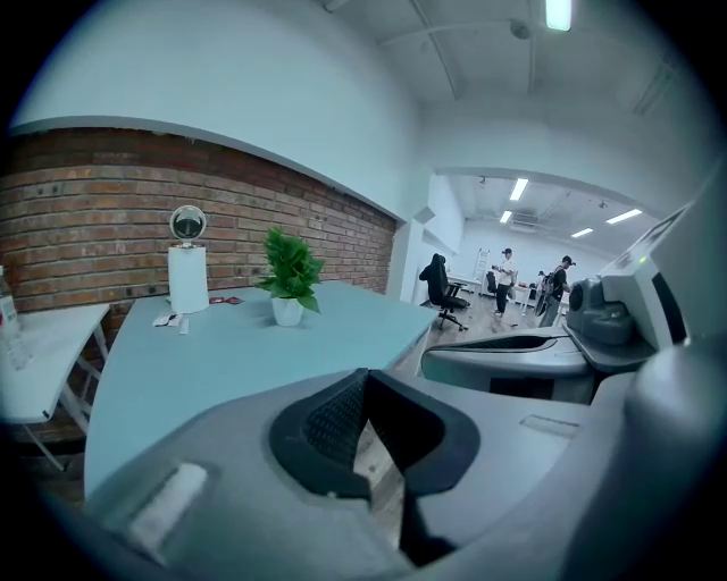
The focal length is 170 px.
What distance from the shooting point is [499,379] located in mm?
76

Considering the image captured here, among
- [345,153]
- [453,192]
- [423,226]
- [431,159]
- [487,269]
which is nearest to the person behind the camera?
[345,153]

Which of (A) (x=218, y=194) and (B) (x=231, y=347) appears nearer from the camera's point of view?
(B) (x=231, y=347)

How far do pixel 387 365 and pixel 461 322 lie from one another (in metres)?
3.01

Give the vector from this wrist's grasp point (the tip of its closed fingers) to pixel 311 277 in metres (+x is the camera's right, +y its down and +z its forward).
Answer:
(-0.166, -0.080, 0.386)

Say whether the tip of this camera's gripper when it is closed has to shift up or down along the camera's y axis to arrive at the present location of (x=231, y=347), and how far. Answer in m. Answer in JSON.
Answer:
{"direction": "down", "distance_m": 0.091}

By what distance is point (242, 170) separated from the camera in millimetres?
614

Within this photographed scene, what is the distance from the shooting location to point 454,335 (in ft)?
7.58

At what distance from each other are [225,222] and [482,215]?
6.38 meters

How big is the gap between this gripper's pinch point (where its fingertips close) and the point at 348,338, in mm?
390

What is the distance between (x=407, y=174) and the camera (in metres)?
1.63

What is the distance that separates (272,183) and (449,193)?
3.61m

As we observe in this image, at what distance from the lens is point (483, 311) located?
372.7cm

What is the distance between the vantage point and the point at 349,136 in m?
0.91

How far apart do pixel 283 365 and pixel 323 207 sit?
102.0 centimetres

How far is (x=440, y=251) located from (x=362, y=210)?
305.0cm

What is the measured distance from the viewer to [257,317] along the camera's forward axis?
504mm

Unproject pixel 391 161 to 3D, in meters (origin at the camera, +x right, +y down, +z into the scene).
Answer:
(0.238, -1.137, 1.350)

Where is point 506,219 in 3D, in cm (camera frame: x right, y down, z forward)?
(437.0, -207.8, 423.9)

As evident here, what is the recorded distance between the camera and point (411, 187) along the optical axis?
5.737 feet

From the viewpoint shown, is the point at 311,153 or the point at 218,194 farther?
the point at 311,153

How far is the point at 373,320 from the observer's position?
0.65 m

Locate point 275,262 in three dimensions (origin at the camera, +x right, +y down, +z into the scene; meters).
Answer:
(-0.260, -0.069, 0.462)

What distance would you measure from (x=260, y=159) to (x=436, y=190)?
6.234ft

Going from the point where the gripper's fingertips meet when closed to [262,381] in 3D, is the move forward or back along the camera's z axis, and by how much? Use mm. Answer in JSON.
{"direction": "forward", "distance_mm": 158}

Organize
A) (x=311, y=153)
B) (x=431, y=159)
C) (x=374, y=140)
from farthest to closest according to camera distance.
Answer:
(x=431, y=159), (x=374, y=140), (x=311, y=153)

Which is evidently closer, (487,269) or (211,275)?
(211,275)
